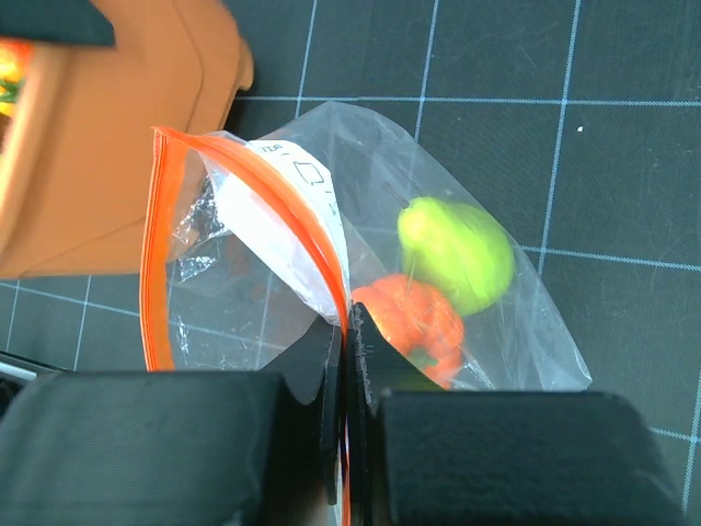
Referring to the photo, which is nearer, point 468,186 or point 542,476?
point 542,476

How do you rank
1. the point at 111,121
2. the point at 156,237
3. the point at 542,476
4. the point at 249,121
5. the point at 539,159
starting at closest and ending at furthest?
the point at 542,476 → the point at 156,237 → the point at 111,121 → the point at 539,159 → the point at 249,121

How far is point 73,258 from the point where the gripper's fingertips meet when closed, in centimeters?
20.0

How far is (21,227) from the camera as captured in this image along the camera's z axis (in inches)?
8.95

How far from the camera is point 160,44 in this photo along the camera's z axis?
28.1cm

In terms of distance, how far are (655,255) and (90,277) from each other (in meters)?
0.497

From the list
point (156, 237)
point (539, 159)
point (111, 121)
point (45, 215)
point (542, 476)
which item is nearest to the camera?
point (542, 476)

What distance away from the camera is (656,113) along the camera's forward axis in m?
0.289

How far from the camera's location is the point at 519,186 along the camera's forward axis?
31.4 cm

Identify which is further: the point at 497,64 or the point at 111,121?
the point at 497,64

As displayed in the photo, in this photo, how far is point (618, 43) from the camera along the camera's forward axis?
30.0 cm

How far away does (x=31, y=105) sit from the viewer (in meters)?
0.214

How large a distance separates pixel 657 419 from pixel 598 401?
0.316 m

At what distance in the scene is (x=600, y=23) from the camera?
304 millimetres

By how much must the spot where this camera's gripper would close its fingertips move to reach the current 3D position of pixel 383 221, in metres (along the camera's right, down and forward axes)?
(0.028, -0.051, 0.199)

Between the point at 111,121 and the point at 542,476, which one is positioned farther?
the point at 111,121

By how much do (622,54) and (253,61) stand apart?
0.299 metres

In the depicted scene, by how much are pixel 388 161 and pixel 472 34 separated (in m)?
0.117

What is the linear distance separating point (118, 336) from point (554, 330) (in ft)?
1.289

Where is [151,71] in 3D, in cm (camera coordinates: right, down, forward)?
(-13.3, -12.6, 28.2)

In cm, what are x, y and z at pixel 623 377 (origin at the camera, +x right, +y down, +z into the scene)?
(18.2, 7.7, 28.5)

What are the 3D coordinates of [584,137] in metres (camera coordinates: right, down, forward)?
(0.165, -0.089, 0.302)

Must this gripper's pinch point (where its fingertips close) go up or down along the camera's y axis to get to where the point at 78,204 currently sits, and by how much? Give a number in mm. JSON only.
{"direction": "up", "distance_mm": 52}

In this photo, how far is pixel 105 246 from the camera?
10.82 inches

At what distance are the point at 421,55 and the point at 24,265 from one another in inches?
12.27

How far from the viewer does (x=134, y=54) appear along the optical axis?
0.264 meters

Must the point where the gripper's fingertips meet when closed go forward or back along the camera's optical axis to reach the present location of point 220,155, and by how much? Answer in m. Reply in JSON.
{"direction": "back", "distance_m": 0.022}
